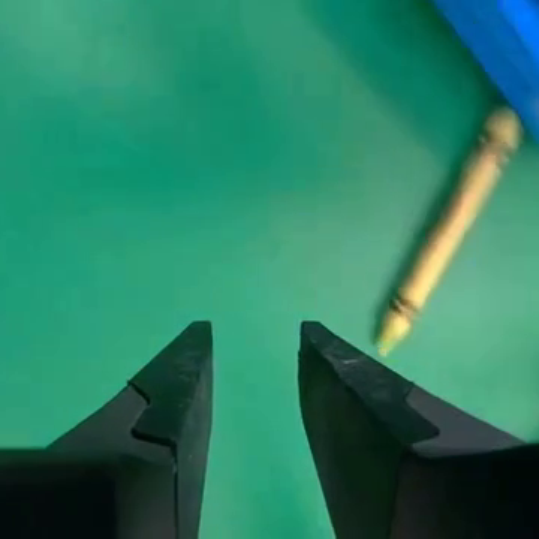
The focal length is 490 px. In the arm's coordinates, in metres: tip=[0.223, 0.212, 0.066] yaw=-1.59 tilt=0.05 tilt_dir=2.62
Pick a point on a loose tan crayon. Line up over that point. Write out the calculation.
Loose tan crayon: pixel (446, 225)
Going straight down, the gripper lands at: (252, 242)
Error right in the picture: about 0.066 m
Error up in the picture: about 0.008 m
Picture right, in the arm's axes = (cos(yaw), sin(yaw)) = (cos(-1.59), sin(-1.59)) = (-0.019, -1.000)
Picture up, in the arm's axes = (-sin(yaw), cos(yaw)) = (1.000, -0.019)
Move = error right * picture right + error up * picture up = 0.066 * (-0.019, -1.000) + 0.008 * (1.000, -0.019) = (0.007, -0.066) m
New position = tip + move = (0.223, 0.212) + (0.007, -0.066) = (0.230, 0.146) m
Distance to move = sqrt(0.007^2 + (-0.066)^2) = 0.066 m
Already lined up (within 0.02 m)? 0.066 >= 0.02, so no
